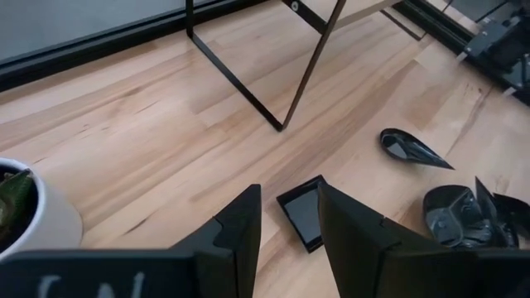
(1) do i go right to grab the square dish at pixel (x=305, y=213)?
Solution: Yes
(2) Suppose you drive the end effector forward by 7 centimetres. Would you still come up short of the square dish at pixel (x=305, y=213)?
Solution: Yes
(3) How far above or below the gripper's pointing line is the square dish at pixel (x=305, y=213) in the wrist camera image? (in cm)
Solution: 10.0 down
